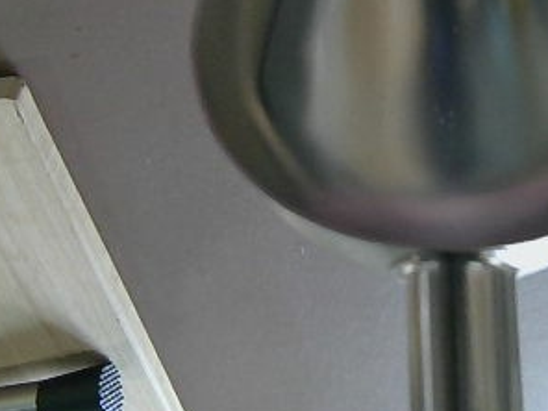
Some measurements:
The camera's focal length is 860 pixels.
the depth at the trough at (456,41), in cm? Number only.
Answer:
11.9
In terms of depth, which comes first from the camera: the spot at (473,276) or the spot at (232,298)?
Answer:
spot at (473,276)
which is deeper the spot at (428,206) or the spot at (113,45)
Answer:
spot at (113,45)
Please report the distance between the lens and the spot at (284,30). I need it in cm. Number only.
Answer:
12.8
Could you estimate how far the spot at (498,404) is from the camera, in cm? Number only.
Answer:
10.0
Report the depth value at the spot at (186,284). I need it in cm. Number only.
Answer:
45.4
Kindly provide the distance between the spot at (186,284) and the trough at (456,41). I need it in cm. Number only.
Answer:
34.9
